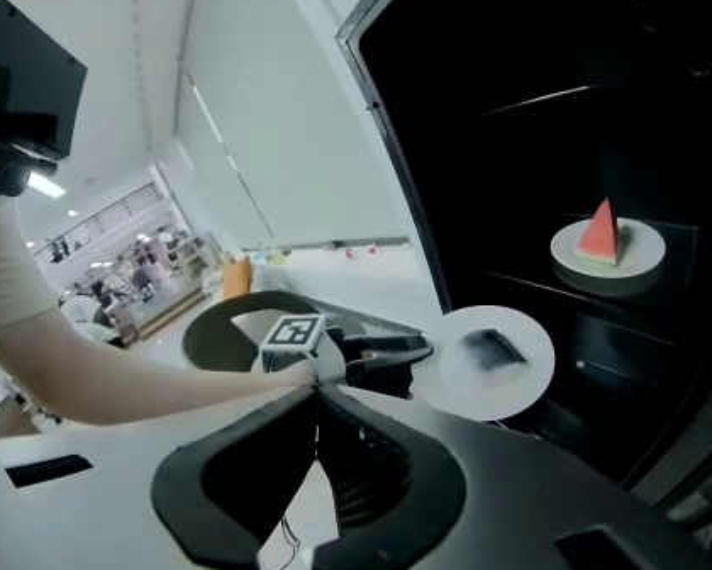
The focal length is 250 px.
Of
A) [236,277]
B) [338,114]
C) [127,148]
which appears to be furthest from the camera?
[127,148]

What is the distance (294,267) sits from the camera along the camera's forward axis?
1.886m

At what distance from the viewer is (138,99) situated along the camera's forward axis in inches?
73.94

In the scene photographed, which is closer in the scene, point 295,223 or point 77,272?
point 295,223

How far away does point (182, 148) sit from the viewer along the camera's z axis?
266.7 cm

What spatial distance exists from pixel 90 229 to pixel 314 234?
496.9cm

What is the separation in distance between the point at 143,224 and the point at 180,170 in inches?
64.65

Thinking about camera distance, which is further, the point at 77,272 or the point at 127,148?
the point at 77,272

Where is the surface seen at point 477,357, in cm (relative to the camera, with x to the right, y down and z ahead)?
(13.3, 7.9, 27.2)

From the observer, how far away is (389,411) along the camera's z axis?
8.9cm

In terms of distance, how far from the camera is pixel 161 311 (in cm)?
343.5

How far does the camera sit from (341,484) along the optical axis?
9.5cm

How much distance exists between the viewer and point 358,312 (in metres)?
1.556

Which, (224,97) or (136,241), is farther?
(136,241)

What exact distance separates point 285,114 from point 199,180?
8.027 feet

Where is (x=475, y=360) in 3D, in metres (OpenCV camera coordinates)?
(0.130, 0.082, 0.271)

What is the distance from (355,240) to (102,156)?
12.614 feet

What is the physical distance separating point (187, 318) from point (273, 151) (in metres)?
2.918

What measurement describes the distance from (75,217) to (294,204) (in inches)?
201.95

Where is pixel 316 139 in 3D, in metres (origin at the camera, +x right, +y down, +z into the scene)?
(-0.192, -0.758, 1.206)

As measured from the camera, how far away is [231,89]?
134.3 cm

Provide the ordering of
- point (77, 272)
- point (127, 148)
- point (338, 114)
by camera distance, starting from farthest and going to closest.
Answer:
point (77, 272), point (127, 148), point (338, 114)

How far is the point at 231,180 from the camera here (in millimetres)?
2179
